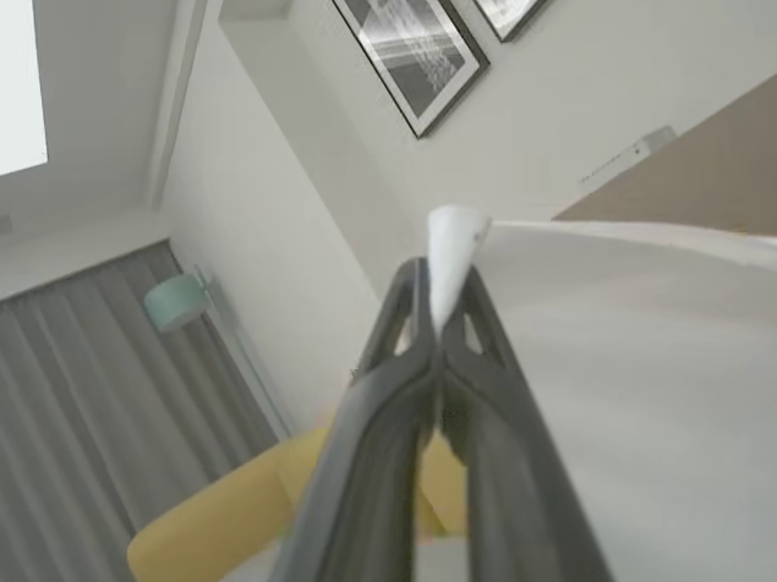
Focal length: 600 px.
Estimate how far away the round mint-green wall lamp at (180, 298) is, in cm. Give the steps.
Physical size ~ 29.0 cm
Edge pixels: (149, 315), (204, 287)
Size in pixels = sqrt((204 - 149)**2 + (315 - 287)**2) = 62 px
Distance from the camera = focal length * physical size / size in pixels = 600 * 29.0 / 62 = 280.6 cm
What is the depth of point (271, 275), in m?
2.58
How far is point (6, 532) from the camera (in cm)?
267.8
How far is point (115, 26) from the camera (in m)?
2.20
